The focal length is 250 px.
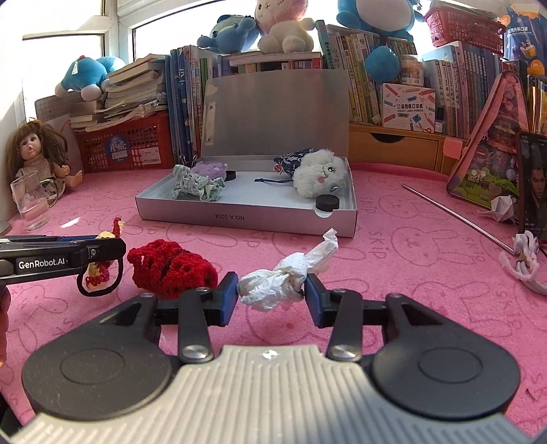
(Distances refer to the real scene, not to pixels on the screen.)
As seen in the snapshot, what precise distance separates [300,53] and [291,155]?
9.05 inches

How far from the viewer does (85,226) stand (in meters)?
0.328

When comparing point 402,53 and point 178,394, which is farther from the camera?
point 402,53

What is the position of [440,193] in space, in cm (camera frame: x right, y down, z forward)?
(30.3, -4.3, 38.1)

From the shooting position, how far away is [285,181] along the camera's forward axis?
16.54 inches

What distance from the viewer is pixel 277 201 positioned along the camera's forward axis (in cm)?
36.9

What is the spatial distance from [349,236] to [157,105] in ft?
1.571

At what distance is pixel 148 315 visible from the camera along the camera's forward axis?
0.237 feet

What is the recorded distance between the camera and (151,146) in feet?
1.864

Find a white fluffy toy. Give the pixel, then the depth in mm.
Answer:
(320, 174), 356 mm

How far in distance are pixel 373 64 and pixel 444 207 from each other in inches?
12.22

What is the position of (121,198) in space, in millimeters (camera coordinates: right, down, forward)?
(-281, -36, 421)

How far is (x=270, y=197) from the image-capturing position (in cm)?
38.4

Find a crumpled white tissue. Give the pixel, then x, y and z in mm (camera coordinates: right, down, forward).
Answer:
(284,278), at (7, 33, 133)

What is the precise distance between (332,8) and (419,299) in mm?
654

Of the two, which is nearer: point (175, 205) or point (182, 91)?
point (175, 205)

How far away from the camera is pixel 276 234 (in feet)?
0.959

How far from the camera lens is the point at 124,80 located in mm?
494

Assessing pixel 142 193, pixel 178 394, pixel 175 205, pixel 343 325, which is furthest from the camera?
pixel 142 193
